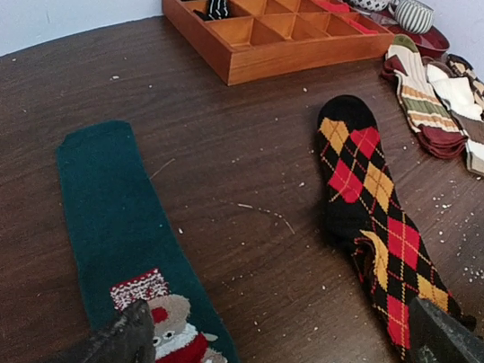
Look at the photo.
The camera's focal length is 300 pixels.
Pushing the dark teal sock at pixel x=121, y=236 to the wooden tray at pixel x=275, y=35 moves it, in depth from the camera, farther
In this picture, the wooden tray at pixel x=275, y=35 is positioned, with respect to the dark teal sock at pixel x=121, y=236, to the right.
Sliding the wooden tray at pixel x=275, y=35 over to the dark teal sock at pixel x=121, y=236 would move it in the image in this vertical direction: down.
